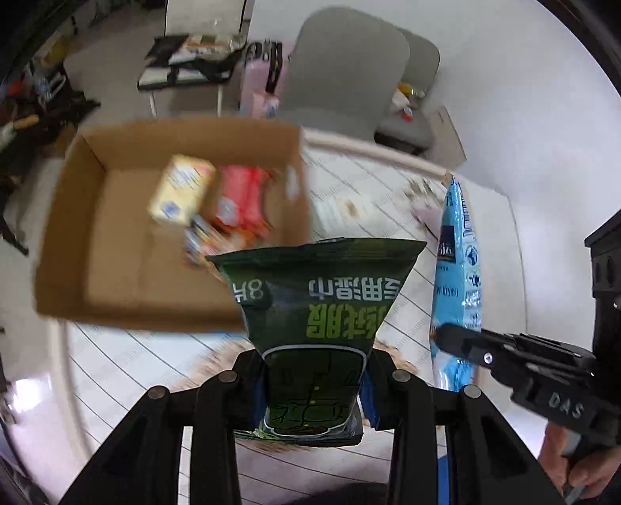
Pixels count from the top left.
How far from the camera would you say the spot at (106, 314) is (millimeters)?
247 millimeters.
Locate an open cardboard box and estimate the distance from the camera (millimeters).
(112, 250), 273 millimeters
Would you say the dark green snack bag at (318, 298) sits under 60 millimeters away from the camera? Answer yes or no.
No.
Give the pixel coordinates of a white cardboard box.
White cardboard box not found.
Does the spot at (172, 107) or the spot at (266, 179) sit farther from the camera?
The spot at (172, 107).
